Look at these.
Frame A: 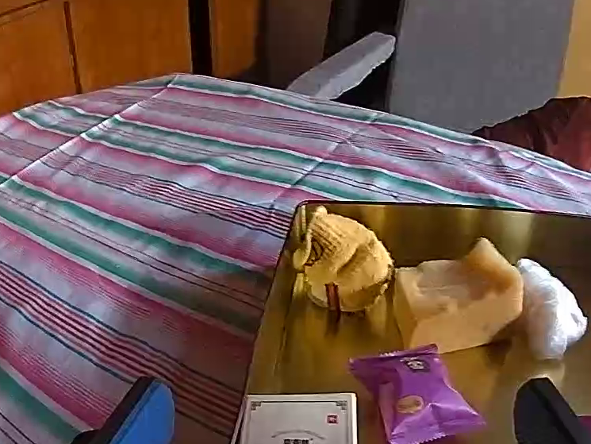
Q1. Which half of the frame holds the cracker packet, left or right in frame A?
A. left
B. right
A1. B.

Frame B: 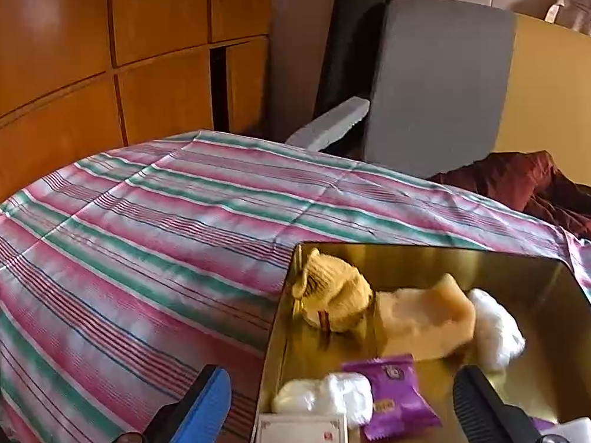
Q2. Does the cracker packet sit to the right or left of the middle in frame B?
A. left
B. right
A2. B.

